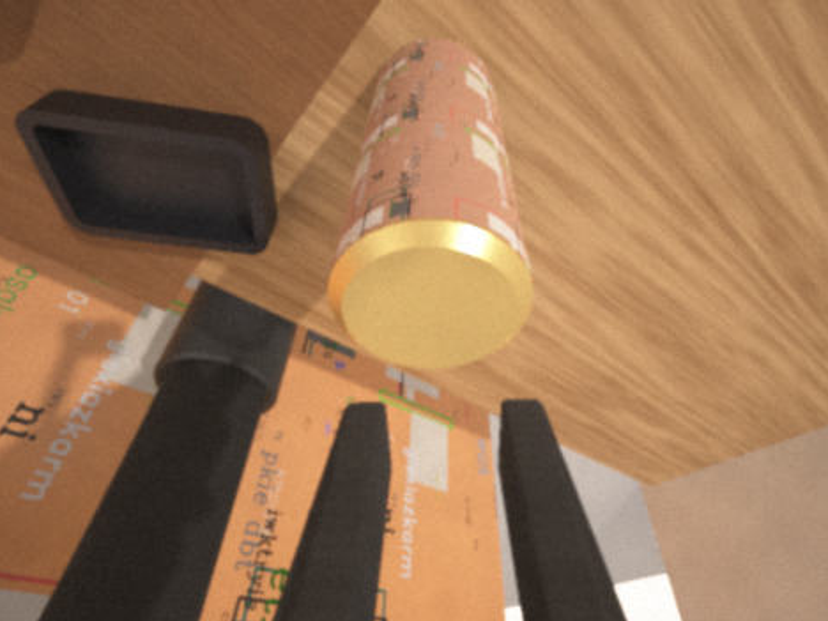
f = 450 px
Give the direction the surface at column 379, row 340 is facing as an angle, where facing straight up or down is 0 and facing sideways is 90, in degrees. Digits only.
0

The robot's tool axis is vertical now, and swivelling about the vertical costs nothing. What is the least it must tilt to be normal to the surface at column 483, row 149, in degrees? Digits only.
90

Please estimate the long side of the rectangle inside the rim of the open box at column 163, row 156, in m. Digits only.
0.087

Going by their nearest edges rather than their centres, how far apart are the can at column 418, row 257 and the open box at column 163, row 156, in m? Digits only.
0.056

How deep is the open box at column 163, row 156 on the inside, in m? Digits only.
0.016

